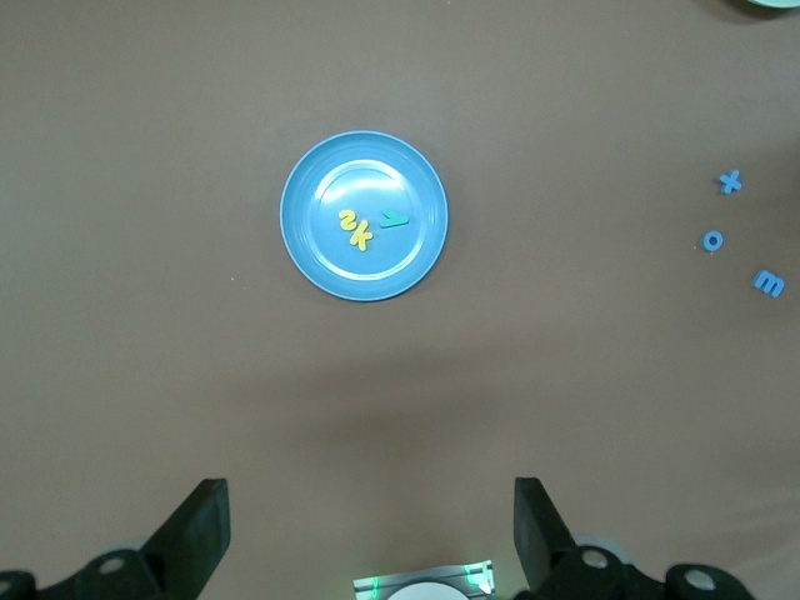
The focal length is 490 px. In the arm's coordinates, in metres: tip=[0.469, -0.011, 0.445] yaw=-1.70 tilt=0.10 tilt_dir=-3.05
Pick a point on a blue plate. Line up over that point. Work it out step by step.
Blue plate: pixel (363, 269)
Where the gripper would land: (387, 290)
Error right in the picture ≈ -0.029 m
Error up in the picture ≈ 0.024 m
Picture right, in the arm's axes = (cos(yaw), sin(yaw)) = (cos(-1.70), sin(-1.70)) = (-0.129, -0.992)
Picture up, in the arm's axes = (-sin(yaw), cos(yaw)) = (0.992, -0.129)
Move = error right × picture right + error up × picture up = -0.029 × (-0.129, -0.992) + 0.024 × (0.992, -0.129) = (0.028, 0.026) m
Target = tip + move = (0.469, -0.011) + (0.028, 0.026) = (0.497, 0.015) m
Length of the move = √(0.028² + 0.026²) = 0.038 m
Already lined up (within 0.02 m)? 0.038 ≥ 0.02, so no
